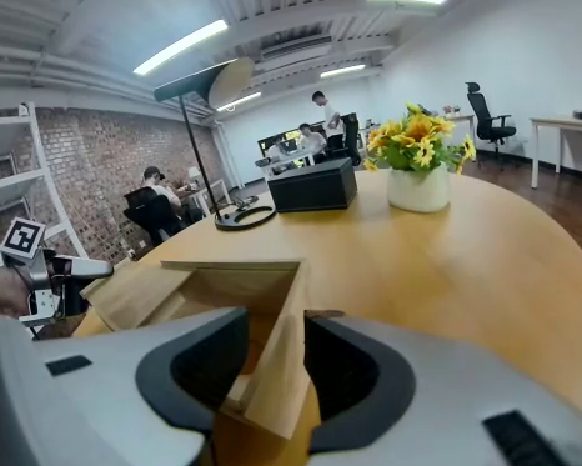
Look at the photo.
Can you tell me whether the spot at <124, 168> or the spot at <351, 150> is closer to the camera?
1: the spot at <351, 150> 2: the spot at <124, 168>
2

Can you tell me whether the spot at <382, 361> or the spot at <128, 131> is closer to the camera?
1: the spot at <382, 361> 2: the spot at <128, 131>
1

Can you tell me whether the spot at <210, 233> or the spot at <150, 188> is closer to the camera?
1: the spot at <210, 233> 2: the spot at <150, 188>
1

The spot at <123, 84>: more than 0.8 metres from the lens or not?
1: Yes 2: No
1

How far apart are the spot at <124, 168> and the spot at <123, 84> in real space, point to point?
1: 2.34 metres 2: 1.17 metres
2

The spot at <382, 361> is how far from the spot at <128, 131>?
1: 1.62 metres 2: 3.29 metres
2

